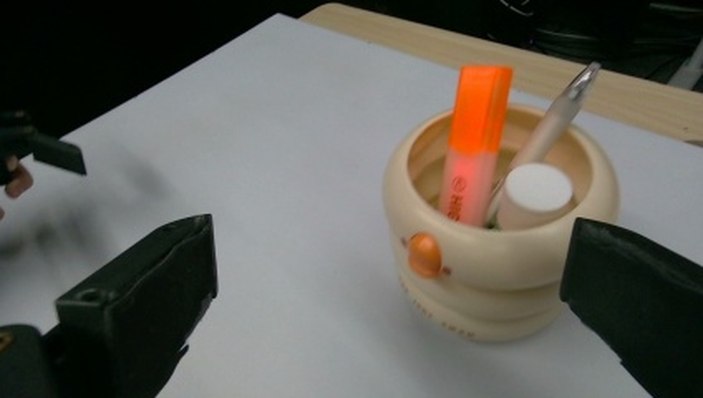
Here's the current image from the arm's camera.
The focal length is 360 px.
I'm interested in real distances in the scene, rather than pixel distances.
The vector from the spot at x=607, y=304 to the spot at x=551, y=45 has a length of 1.693 meters.
The vector from the spot at x=669, y=30 to the spot at x=561, y=168 has a length of 1.721 meters.
The vector from the spot at x=181, y=101 to the spot at x=246, y=181 has a length of 0.195 meters.
Seen from the camera, the spot at x=551, y=45 lies at a depth of 1.446 meters.
The depth of the spot at x=669, y=30 exceeds that of the spot at x=412, y=282 by 1.150 meters.
Measured from the camera, the spot at x=181, y=101 is 0.449 meters away.
The camera is separated from the spot at x=607, y=304 by 0.074 meters.
Relative to the camera, the spot at x=246, y=181 sits at a depth of 0.332 meters.
